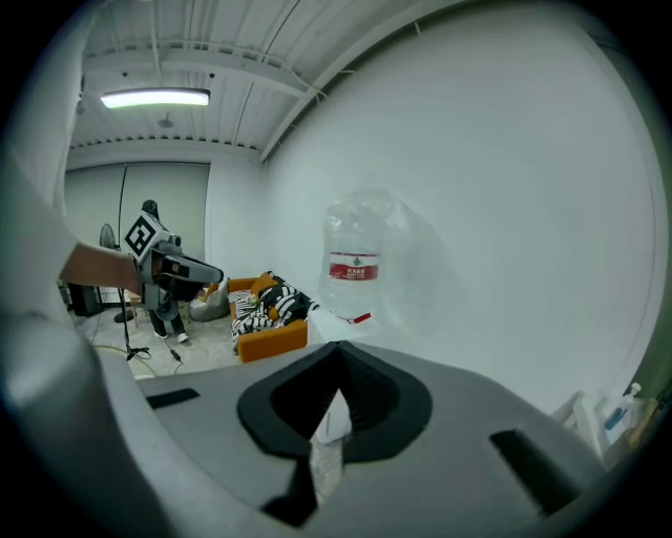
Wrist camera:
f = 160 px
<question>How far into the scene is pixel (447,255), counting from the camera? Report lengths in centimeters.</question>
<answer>58.3</answer>
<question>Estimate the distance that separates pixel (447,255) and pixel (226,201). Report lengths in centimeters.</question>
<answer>326.8</answer>
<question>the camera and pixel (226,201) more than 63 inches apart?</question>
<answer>Yes.</answer>
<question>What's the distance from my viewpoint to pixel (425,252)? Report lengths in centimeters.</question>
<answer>65.8</answer>
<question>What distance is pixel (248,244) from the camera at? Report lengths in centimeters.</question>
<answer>274.7</answer>
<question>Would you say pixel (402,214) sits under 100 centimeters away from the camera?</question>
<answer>Yes.</answer>
